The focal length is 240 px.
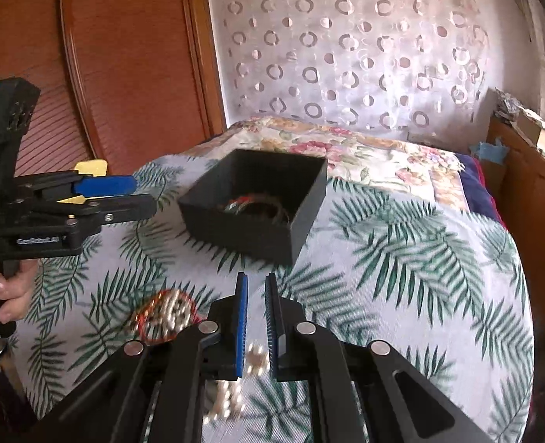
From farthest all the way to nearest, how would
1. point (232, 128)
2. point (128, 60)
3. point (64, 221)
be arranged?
point (232, 128), point (128, 60), point (64, 221)

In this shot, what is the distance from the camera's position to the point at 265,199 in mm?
276

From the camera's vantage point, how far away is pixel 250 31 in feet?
5.308

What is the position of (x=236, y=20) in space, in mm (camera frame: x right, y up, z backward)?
(-282, 1810, -1569)

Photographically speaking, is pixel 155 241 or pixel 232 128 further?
pixel 232 128

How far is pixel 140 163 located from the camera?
0.966m

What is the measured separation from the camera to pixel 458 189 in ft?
2.613

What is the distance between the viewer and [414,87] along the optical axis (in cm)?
142.3

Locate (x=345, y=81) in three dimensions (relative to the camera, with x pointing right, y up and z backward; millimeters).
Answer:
(612, 1129, -1646)

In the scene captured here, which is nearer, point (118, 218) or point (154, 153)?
point (118, 218)

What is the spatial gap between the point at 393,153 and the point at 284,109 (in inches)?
50.68

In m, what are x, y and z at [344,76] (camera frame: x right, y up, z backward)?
(0.598, 1.163, -1.625)

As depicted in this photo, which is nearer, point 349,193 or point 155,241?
point 155,241

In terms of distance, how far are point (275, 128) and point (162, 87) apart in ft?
2.178

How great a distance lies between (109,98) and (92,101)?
0.293 feet

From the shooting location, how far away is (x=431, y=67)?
1238 mm

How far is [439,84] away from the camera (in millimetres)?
1294

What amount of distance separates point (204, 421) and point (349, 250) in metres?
0.204

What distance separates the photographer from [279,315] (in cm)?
8.7

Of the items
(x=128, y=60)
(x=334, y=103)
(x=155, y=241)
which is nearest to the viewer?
(x=155, y=241)

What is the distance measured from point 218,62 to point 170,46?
4.038 ft

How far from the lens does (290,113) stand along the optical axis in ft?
6.643

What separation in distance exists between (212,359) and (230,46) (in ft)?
7.924
